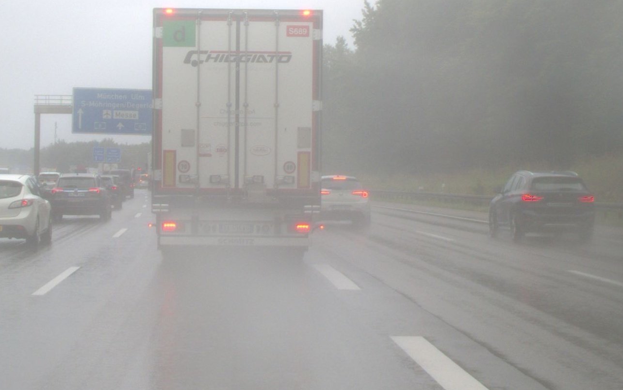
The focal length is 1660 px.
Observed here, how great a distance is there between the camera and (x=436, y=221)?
25.1 meters

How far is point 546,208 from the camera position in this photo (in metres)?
36.2

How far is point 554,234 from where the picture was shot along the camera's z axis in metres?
36.1

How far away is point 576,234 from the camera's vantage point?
1436 inches

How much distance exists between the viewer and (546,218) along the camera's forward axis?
36.2 metres

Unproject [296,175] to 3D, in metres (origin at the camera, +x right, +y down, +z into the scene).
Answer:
(-0.22, -0.30, 25.19)

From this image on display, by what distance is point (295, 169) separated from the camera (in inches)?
986

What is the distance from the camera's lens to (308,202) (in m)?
25.2

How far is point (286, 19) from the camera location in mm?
25207

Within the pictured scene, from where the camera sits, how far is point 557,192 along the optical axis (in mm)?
36430
